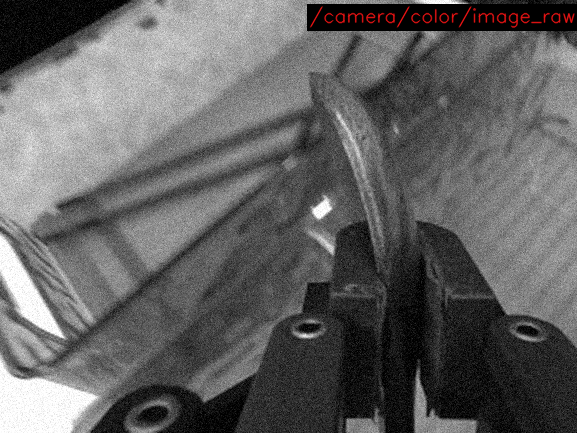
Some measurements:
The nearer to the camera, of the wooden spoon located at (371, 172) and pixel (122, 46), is the wooden spoon located at (371, 172).
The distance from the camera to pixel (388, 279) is 82 mm.
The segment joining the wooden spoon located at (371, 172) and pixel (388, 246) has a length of 15 mm.
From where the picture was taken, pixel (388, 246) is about 83 mm away.
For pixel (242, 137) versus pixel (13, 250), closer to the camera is pixel (13, 250).
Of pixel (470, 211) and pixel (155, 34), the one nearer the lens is pixel (470, 211).
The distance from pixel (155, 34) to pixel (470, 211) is 199 mm.
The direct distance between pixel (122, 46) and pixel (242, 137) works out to 79 mm.
